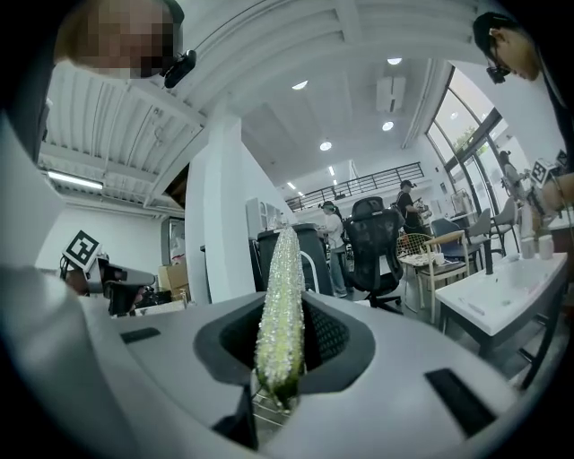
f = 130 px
[request] Camera-to-pixel (234,214) range?
[reply] About 94.1 cm.
[request] is pixel (303,224) behind pixel (252,134) depth-wise
(yes/no)
[reply] no
[request] Compare the depth of pixel (383,229) and pixel (264,114); which is closer to the camera?
[reply] Pixel (383,229) is nearer the lens.
[request] depth of pixel (261,264)
[reply] 113.6 cm.
[request] Can you tell how far pixel (178,167) is from the camera?
[reply] Somewhere near 172.8 cm.
[request] Estimate how far pixel (234,214) lies from pixel (252,134) in the physical scene.
[reply] They're about 488.8 cm apart.
